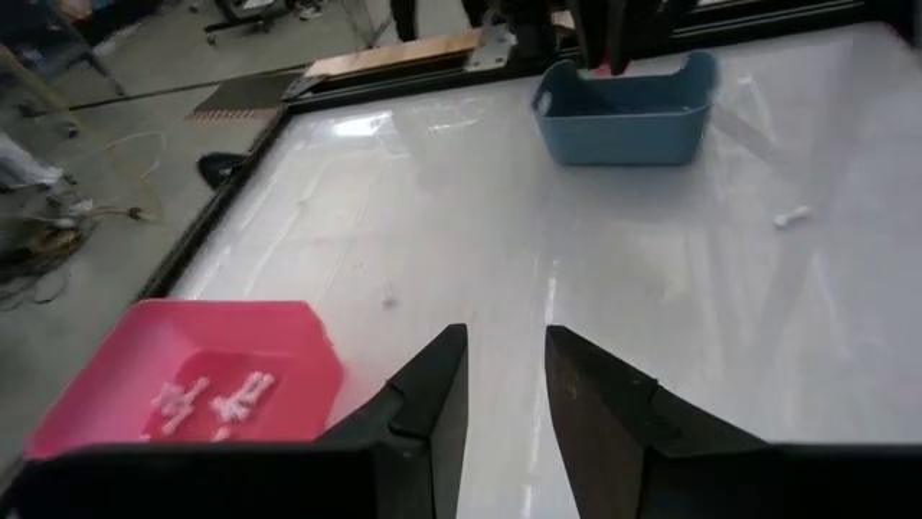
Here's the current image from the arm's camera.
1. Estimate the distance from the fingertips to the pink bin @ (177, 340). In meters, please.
The pink bin @ (177, 340) is 0.394 meters away.
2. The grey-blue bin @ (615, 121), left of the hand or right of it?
I'd say right.
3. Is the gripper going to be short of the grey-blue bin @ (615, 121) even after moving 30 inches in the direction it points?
No
